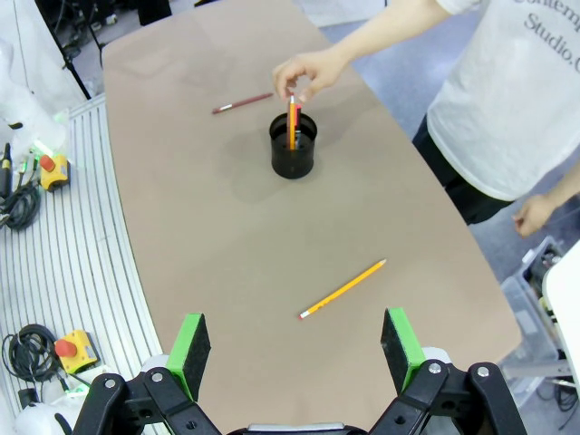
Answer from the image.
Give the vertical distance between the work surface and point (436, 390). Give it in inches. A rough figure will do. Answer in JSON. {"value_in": 18}
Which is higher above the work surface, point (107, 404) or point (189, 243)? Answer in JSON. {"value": "point (107, 404)"}
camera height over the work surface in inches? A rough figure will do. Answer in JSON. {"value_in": 21}
